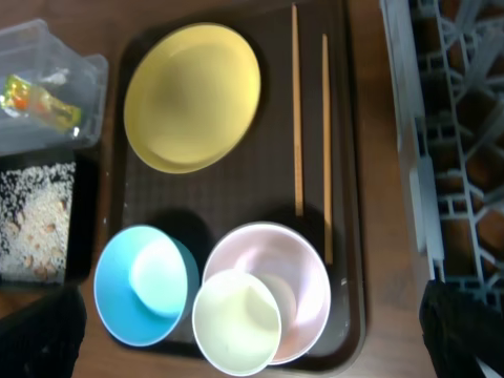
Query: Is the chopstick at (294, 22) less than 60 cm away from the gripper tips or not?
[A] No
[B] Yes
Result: [B] Yes
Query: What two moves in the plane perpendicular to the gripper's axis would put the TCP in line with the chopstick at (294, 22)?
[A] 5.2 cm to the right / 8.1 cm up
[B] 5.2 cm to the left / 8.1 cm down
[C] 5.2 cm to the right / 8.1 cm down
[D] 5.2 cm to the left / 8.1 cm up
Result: [A] 5.2 cm to the right / 8.1 cm up
